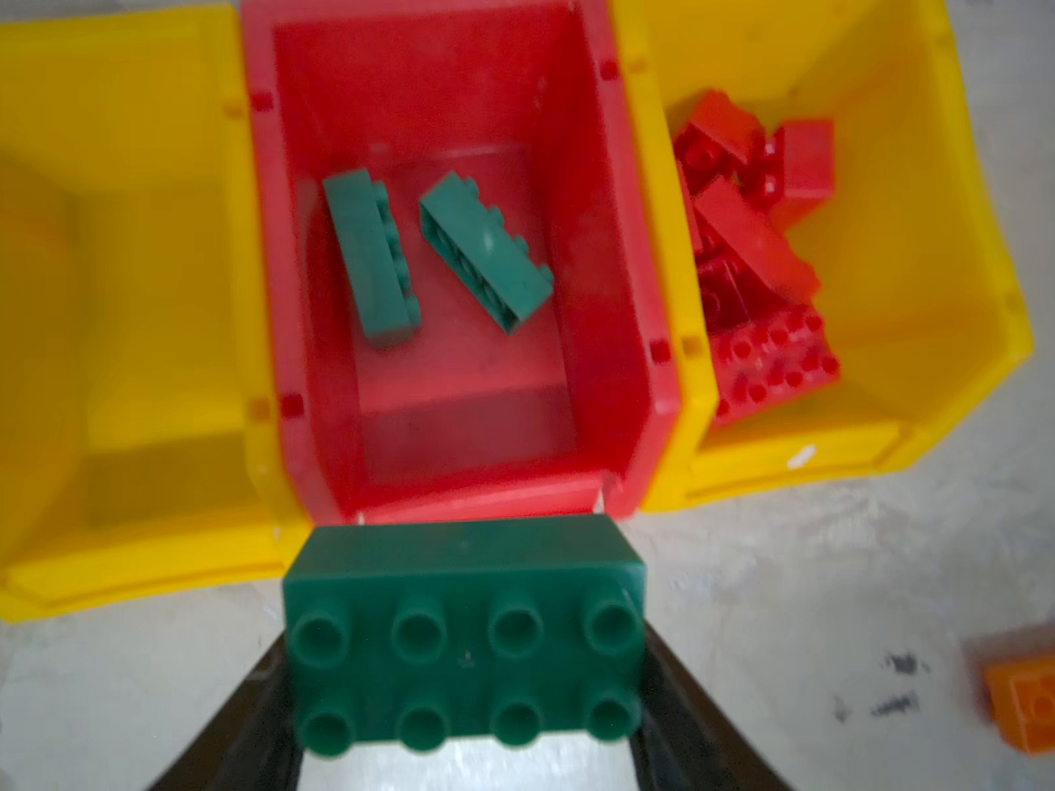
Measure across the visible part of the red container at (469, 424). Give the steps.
Real span ≈ 11.7 cm
Edges: (268, 275), (647, 239)
Apparent span = sqrt((647 - 268)^2 + (275 - 239)^2) = 381 px
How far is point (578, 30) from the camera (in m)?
0.15
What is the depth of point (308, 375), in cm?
13.0
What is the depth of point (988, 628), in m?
0.21
